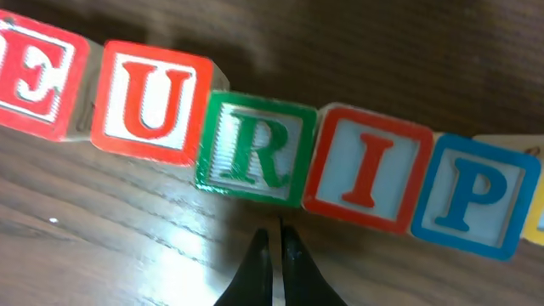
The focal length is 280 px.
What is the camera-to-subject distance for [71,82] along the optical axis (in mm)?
74

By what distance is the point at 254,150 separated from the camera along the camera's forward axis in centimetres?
7.4

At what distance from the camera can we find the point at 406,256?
106mm

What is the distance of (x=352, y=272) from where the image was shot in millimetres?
107

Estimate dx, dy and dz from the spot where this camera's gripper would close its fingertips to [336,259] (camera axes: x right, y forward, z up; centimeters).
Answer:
(2.6, 1.2, -0.7)

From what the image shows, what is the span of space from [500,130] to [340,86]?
0.063 meters

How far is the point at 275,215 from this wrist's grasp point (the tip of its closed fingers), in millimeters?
16

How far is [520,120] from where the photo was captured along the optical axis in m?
0.102

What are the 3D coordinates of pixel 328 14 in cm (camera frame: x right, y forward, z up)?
(2.2, 10.2, 5.1)

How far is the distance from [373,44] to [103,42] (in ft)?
0.334

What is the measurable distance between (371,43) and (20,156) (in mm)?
142

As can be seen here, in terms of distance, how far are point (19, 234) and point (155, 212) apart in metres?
0.056

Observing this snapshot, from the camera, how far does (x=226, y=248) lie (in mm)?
107

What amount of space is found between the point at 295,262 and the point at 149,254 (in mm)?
67

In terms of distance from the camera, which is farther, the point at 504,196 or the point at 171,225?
the point at 171,225

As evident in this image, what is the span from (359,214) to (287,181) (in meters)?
0.021

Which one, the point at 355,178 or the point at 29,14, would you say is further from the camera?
the point at 29,14

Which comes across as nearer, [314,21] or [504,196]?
[504,196]

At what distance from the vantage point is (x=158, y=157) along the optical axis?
2.94 inches

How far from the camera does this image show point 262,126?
7.4 cm

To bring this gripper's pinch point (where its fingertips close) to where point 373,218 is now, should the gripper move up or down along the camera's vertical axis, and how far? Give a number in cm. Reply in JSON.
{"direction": "up", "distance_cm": 1.7}

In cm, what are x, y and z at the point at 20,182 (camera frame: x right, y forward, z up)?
(-9.8, 10.7, -1.2)

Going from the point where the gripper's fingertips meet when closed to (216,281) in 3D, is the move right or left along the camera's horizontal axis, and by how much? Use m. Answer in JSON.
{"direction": "left", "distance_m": 0.021}

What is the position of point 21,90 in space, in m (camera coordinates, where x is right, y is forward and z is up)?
(-0.067, 0.074, 0.016)

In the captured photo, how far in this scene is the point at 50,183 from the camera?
107 mm
